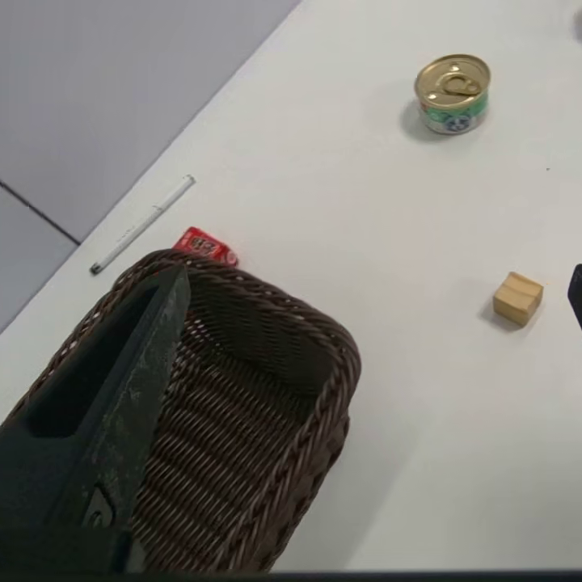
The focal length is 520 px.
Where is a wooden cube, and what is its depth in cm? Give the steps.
Pixel: (517, 297)
Edge pixels: (507, 317), (527, 278)
Size in pixels = √((527 − 507)² + (317 − 278)²) = 44 px
Physical size ≈ 3.1 cm
Distance = focal length × physical size / size in pixels = 520 × 3.1 / 44 = 36.6 cm
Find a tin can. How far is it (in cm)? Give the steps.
Pixel: (453, 82)
Edge pixels: (452, 55), (452, 133)
Size in pixels = 133 − 55 = 78 px
Physical size ≈ 6.9 cm
Distance = focal length × physical size / size in pixels = 520 × 6.9 / 78 = 46.0 cm
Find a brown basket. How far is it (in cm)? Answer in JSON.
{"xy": [251, 429], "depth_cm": 39.0}
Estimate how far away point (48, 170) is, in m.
0.484
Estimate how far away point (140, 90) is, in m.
0.520
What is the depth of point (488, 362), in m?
0.369
